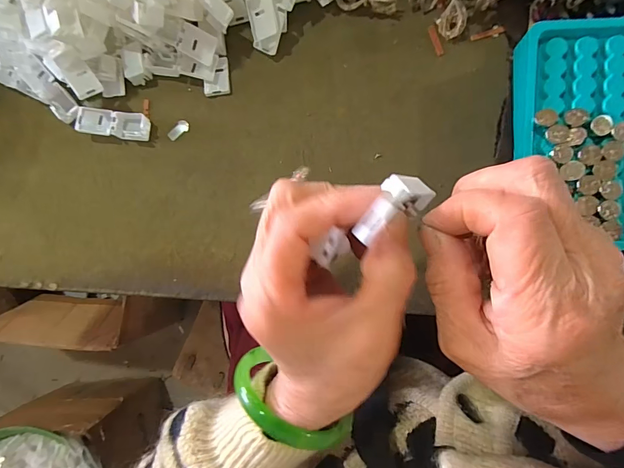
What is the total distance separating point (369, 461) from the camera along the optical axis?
25.8 cm

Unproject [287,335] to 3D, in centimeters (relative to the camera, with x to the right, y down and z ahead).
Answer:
(-1.1, 4.3, 15.6)

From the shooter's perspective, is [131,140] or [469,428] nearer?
[469,428]

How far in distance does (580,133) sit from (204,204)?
23.9 centimetres

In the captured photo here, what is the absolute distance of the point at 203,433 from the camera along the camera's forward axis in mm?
223

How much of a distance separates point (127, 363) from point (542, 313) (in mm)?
1095

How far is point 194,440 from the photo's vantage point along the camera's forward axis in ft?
0.719

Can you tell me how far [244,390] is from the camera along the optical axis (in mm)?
205

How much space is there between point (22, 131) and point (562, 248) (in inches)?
14.63

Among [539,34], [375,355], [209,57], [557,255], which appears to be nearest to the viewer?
[557,255]

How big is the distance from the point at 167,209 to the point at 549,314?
0.245 m

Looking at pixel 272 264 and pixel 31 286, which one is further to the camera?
pixel 31 286

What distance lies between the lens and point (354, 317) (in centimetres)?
16.0

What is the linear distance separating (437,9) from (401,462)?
1.029 feet

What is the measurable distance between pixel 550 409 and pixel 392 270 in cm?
9.2

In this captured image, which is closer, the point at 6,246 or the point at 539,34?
the point at 539,34

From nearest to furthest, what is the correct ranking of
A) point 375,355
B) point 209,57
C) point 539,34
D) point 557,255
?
1. point 557,255
2. point 375,355
3. point 539,34
4. point 209,57

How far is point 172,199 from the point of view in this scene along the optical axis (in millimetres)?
280

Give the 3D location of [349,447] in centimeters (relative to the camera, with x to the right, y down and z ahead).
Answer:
(2.7, 15.6, 26.8)

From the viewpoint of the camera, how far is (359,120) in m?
0.277

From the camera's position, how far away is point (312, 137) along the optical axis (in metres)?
0.278

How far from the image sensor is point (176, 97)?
0.288m

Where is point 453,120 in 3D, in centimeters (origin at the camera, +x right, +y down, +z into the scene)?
(9.5, -7.7, 27.4)
